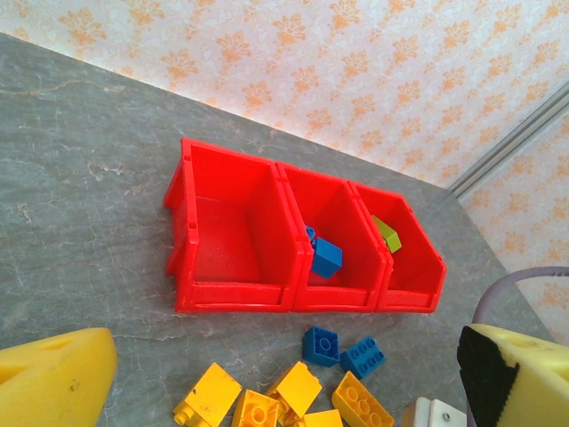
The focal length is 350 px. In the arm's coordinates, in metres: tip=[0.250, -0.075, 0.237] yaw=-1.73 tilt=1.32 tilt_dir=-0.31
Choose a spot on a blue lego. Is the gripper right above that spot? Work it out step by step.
Blue lego: at (362, 358)
Going straight down, the gripper lands: below the image
Error right in the image ≈ 0.218 m
Error up in the image ≈ 0.129 m
Image right, in the arm's axes = (cos(yaw), sin(yaw)) = (cos(-1.73), sin(-1.73)) = (-0.159, -0.987)
Image up, in the arm's axes = (-sin(yaw), cos(yaw)) = (0.987, -0.159)
Move = error right × image right + error up × image up = 0.218 × (-0.159, -0.987) + 0.129 × (0.987, -0.159) = (0.093, -0.236) m
New position = tip + move = (0.250, -0.075) + (0.093, -0.236) = (0.343, -0.311) m
Length of the move = √(0.093² + (-0.236)²) = 0.254 m
Lined up (within 0.02 m)? 0.254 ≥ 0.02, so no
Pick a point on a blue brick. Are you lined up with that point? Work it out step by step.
Blue brick: at (326, 261)
Going straight down, the gripper lands: below the image
Error right in the image ≈ 0.173 m
Error up in the image ≈ 0.237 m
Image right, in the arm's axes = (cos(yaw), sin(yaw)) = (cos(-1.73), sin(-1.73)) = (-0.159, -0.987)
Image up, in the arm's axes = (-sin(yaw), cos(yaw)) = (0.987, -0.159)
Move = error right × image right + error up × image up = 0.173 × (-0.159, -0.987) + 0.237 × (0.987, -0.159) = (0.206, -0.208) m
New position = tip + move = (0.250, -0.075) + (0.206, -0.208) = (0.456, -0.283) m
Length of the move = √(0.206² + (-0.208)²) = 0.293 m
Lined up (within 0.02 m)? 0.293 ≥ 0.02, so no
